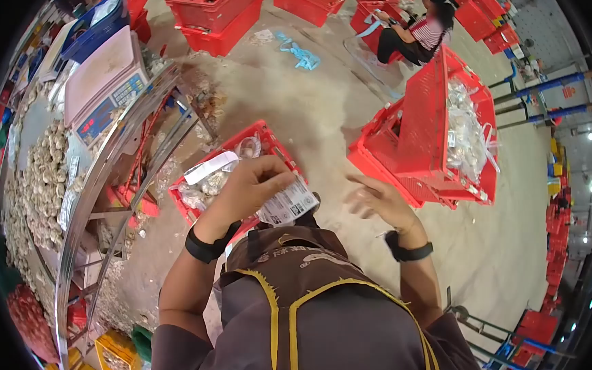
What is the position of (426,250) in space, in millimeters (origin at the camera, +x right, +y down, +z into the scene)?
(240, 122, 320)

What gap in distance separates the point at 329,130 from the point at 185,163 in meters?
1.047

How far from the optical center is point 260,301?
204mm

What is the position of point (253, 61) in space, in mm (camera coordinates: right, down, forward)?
(-327, -930, 1364)

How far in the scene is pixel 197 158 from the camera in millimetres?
1300

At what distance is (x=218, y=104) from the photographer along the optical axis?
4.342 feet

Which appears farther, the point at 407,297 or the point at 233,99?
the point at 233,99

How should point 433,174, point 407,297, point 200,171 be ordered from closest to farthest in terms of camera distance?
point 407,297
point 433,174
point 200,171

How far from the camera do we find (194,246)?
0.865 ft

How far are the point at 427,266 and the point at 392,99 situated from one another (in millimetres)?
1752

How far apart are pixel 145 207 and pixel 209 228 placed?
4.313 ft

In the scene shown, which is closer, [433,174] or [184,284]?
[184,284]

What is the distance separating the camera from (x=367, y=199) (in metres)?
0.346

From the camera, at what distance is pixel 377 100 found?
160.0 cm

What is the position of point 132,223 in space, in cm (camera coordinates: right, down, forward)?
(-119.9, 27.7, 116.7)

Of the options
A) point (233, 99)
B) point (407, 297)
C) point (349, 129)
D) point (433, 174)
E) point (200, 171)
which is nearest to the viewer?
point (407, 297)

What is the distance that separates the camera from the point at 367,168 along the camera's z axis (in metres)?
1.283

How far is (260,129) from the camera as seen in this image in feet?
3.492

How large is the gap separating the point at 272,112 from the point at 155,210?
1092 millimetres

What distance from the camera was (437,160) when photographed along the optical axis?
22.21 inches

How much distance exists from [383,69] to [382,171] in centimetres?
112.7

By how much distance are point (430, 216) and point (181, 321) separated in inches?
80.25

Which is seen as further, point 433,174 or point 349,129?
point 349,129
